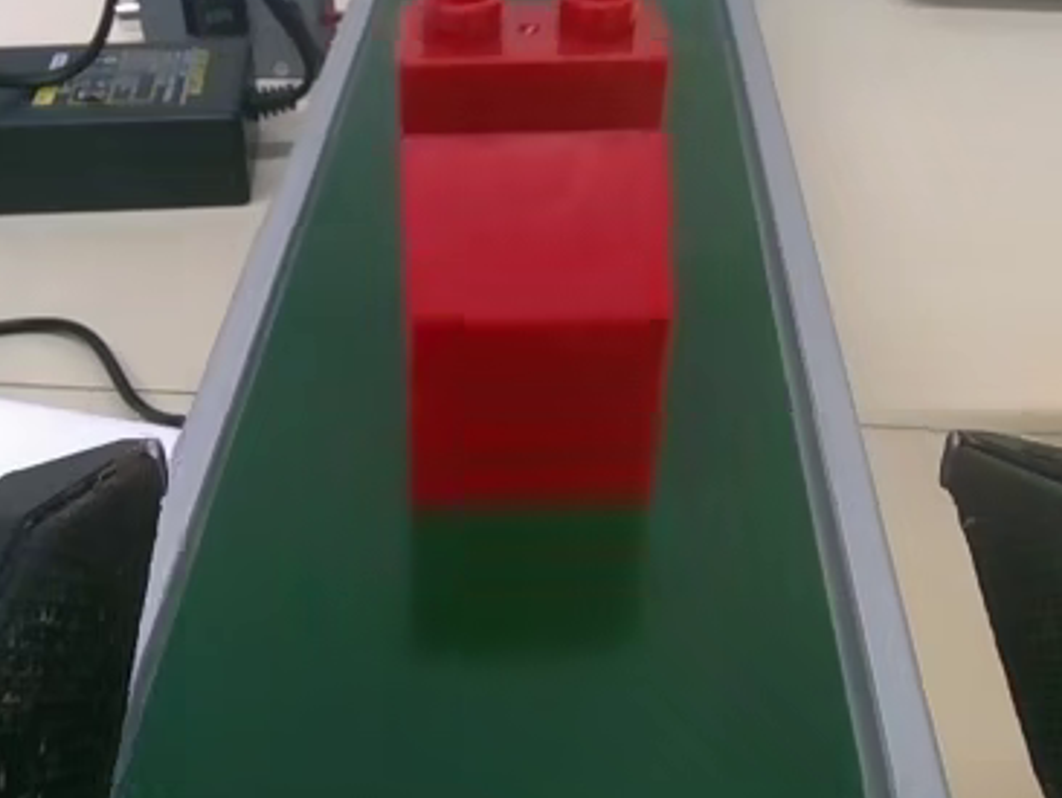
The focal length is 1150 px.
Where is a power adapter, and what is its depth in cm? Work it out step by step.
Position in the image: (146, 132)
Edges: (91, 64), (97, 209)
Apparent size = √((97 - 91)² + (209 - 64)²) = 145 px
Actual size ≈ 4.3 cm
Depth = focal length · actual size / apparent size = 1150 · 4.3 / 145 = 34.1 cm
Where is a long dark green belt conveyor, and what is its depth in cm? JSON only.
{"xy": [517, 784], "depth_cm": 12.2}
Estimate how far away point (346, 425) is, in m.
0.163
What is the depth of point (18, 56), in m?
0.344
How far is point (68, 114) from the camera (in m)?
0.323
